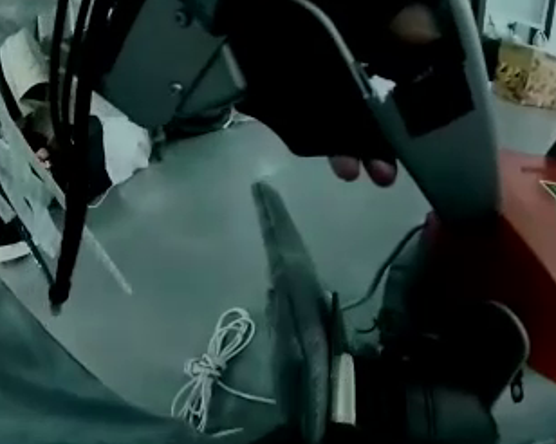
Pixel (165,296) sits 80.9 cm from the camera.
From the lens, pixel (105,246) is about 113.5 cm away.
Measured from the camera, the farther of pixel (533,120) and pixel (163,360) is pixel (533,120).
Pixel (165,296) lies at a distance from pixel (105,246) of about 53.4 cm.
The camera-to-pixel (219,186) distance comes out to 127.6 cm.
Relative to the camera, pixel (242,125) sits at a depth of 188.0 cm.
